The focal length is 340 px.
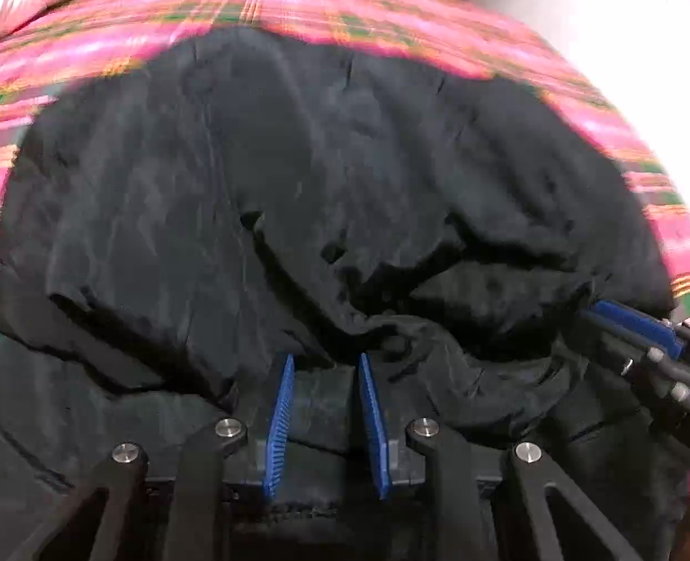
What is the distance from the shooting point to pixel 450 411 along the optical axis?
0.116m

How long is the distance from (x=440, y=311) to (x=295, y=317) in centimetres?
5.8

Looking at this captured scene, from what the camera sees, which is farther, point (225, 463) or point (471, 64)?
point (471, 64)

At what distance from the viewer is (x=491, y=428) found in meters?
0.114

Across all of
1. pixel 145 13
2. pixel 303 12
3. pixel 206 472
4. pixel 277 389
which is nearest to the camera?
pixel 206 472

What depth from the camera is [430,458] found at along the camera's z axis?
6.7 centimetres

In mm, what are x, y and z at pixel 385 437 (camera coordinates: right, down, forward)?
(10, 37, 75)

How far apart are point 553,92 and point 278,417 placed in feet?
2.415

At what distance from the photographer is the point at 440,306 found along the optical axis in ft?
0.439

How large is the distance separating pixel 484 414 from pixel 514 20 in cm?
125.0

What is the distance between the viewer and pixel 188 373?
10.7 centimetres

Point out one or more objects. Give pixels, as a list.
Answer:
- black puffy jacket [272, 180]

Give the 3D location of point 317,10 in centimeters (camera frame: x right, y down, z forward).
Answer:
(-3.9, -45.4, 44.2)

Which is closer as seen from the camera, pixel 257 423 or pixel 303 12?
pixel 257 423

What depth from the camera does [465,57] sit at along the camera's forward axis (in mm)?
476

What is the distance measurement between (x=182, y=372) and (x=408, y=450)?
80mm

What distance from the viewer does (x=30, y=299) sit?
92 millimetres

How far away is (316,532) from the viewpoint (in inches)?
3.19
